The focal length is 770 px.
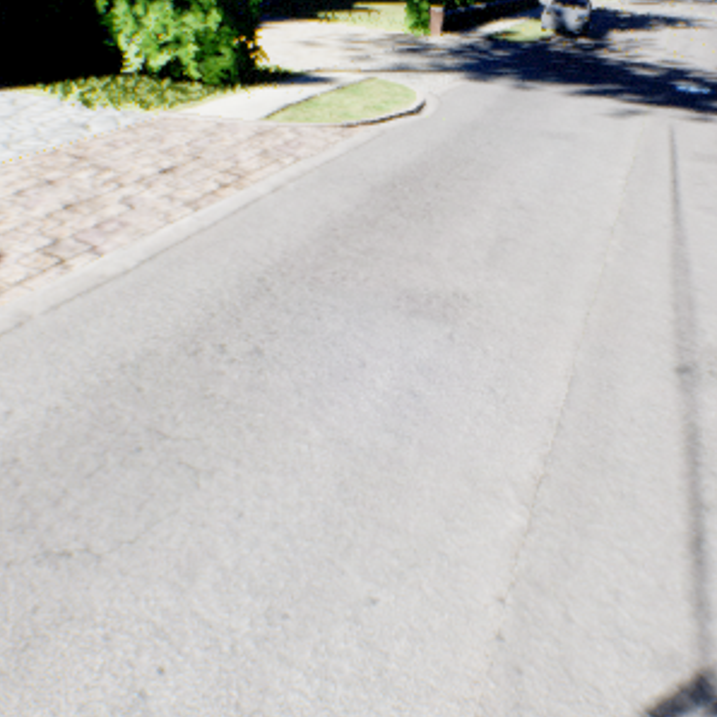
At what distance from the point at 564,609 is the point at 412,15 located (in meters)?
25.5

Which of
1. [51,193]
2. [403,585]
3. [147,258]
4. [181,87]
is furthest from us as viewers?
[181,87]

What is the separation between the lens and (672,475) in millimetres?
5208

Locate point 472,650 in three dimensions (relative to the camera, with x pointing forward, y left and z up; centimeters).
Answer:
(406, -59, -141)

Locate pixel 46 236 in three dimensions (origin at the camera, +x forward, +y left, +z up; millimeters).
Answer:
(8364, 3152, 1322)

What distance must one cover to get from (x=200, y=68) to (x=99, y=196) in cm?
726

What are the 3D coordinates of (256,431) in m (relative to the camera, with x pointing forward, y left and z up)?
(5.59, 0.67, -0.46)

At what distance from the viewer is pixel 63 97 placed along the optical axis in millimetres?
14078

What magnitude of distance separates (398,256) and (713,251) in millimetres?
3913

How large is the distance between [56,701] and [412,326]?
157 inches

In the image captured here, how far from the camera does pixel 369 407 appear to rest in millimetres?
5860

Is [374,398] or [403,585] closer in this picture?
[403,585]

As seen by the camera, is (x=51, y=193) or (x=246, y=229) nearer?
(x=246, y=229)

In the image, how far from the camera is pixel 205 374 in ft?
20.4

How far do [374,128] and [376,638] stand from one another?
10783 mm

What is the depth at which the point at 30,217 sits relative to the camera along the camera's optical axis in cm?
879

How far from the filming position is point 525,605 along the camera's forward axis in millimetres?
4295

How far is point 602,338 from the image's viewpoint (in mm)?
6891

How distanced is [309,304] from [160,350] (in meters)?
1.43

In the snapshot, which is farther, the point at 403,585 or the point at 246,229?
the point at 246,229

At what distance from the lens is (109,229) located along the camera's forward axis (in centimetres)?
862

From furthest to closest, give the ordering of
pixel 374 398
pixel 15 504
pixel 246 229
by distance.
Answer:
pixel 246 229
pixel 374 398
pixel 15 504

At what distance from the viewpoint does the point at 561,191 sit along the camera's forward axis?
10.7m
